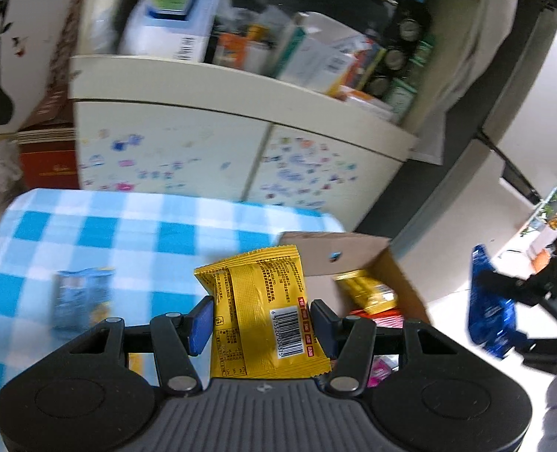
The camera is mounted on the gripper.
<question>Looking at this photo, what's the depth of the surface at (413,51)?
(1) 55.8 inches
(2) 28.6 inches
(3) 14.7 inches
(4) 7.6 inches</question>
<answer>3</answer>
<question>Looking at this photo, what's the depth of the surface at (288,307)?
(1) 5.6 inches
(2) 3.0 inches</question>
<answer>1</answer>
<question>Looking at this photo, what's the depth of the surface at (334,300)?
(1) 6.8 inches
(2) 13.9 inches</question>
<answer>2</answer>
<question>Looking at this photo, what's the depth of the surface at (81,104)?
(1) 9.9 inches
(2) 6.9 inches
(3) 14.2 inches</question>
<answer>1</answer>
